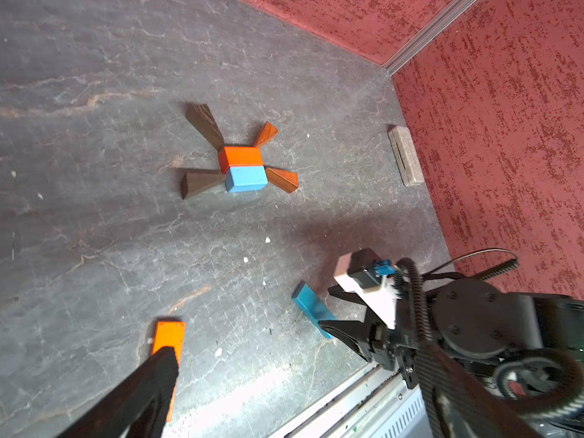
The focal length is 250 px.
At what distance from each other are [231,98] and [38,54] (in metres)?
0.236

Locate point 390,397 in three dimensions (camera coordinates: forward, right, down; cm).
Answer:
(44.6, 18.0, 30.4)

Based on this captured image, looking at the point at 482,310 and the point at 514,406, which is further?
the point at 482,310

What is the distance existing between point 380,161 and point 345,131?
12.9 cm

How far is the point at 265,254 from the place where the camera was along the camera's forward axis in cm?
38.6

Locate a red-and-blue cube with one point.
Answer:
(243, 168)

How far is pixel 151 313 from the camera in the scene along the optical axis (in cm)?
28.5

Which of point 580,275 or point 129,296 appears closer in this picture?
point 129,296

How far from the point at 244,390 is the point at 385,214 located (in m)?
0.454

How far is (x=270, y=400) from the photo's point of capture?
1.090ft

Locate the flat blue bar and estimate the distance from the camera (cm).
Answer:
[311,307], 39.0 cm

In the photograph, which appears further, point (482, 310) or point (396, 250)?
point (396, 250)

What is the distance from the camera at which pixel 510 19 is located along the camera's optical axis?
0.606 metres

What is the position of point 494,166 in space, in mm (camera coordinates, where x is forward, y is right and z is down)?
(656, 553, -133)

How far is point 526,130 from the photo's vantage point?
599 millimetres

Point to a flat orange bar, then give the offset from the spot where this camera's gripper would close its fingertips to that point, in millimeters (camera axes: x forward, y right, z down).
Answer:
[169, 338], offset (180, -137, 73)

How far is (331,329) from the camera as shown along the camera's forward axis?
0.346 meters

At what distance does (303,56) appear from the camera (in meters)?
0.579

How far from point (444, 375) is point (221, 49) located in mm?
528

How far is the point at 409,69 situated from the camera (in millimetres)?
814
